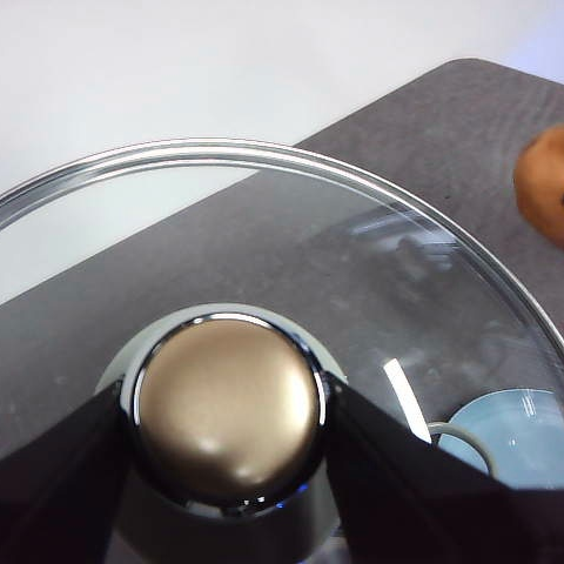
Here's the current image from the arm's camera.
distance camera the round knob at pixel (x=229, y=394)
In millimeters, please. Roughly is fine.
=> 100 mm
